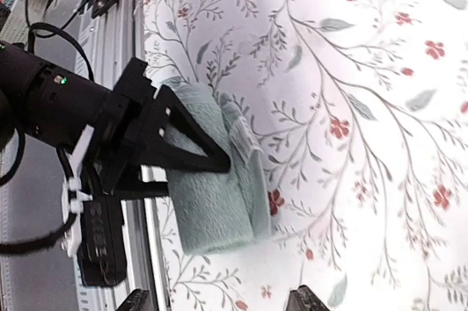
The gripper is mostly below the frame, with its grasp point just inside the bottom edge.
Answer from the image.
Question: If the end effector travels 5cm straight along where it's pointed, does it stop short of the roll @ (219, 181)?
Answer: yes

Question: Is the arm lined up on the roll @ (219, 181), give or take 1cm?
Answer: no

